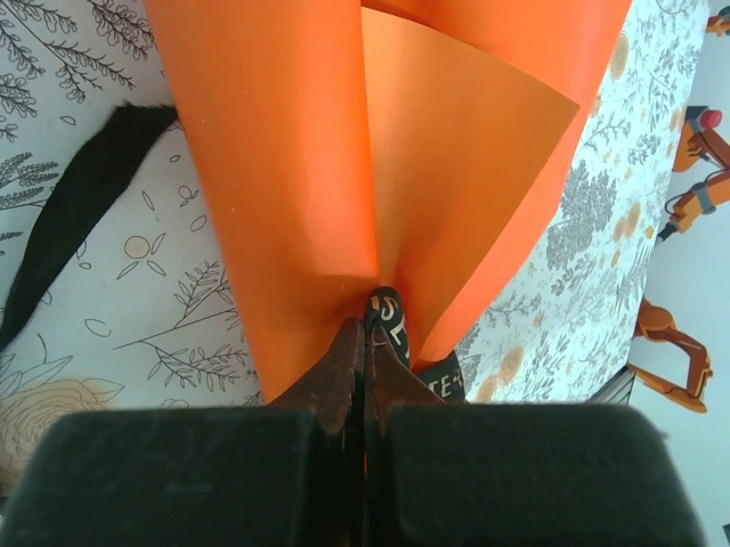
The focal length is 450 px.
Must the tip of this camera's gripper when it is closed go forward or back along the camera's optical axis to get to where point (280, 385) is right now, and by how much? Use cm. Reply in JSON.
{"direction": "forward", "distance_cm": 2.1}

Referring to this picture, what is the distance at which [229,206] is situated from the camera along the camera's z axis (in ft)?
0.446

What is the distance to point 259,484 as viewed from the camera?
0.031 m

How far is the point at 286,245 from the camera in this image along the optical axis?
0.461ft

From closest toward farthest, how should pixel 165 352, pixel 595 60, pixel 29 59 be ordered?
pixel 29 59 → pixel 595 60 → pixel 165 352

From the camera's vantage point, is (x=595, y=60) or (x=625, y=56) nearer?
(x=595, y=60)

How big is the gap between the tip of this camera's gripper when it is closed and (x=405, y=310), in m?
0.041

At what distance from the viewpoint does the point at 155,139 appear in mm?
167

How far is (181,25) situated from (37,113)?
2.61 inches

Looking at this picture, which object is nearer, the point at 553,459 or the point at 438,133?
the point at 553,459

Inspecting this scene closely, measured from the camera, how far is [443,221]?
16.6cm

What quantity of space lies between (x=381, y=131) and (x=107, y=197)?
4.00 inches

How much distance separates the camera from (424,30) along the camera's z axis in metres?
0.144

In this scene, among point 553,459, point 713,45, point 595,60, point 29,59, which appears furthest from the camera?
point 713,45

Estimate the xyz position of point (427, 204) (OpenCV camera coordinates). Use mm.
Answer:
(25, -26, 168)

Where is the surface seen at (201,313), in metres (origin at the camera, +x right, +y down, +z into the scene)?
(-0.071, 0.018, 0.198)

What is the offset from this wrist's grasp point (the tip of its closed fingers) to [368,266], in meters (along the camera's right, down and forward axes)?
(0.002, -0.022, 0.007)

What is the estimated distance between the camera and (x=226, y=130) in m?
0.123

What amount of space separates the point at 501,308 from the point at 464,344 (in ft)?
0.171

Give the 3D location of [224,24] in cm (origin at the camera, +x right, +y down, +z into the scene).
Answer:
(-3.4, -6.2, 10.9)

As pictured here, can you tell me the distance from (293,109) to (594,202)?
1.409ft

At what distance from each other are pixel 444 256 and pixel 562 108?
0.064 meters

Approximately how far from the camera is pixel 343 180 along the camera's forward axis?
136mm

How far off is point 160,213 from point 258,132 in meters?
0.075

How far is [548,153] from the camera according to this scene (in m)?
0.137

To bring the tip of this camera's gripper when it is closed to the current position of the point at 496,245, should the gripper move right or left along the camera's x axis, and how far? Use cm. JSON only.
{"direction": "right", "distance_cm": 4.8}

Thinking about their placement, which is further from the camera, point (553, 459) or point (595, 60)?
point (595, 60)
